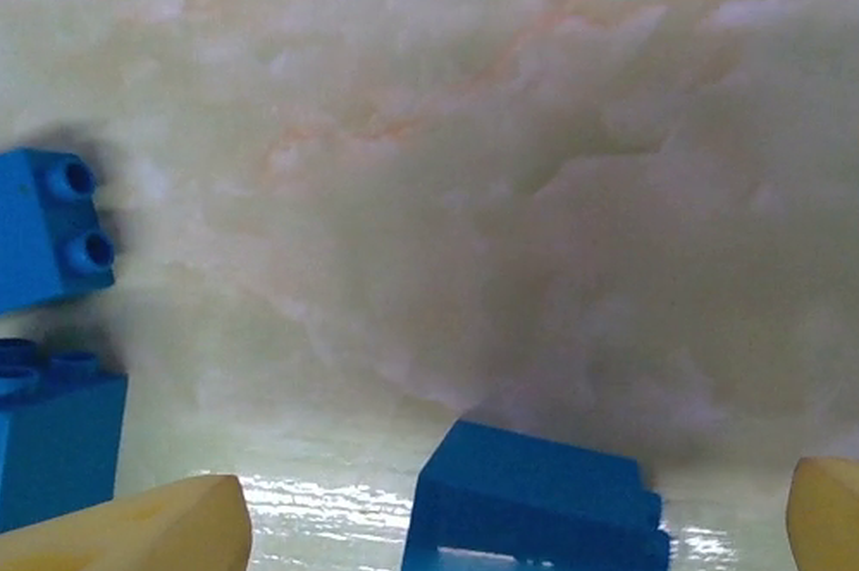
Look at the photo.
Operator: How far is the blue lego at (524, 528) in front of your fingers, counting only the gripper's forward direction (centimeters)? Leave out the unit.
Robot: 0.9
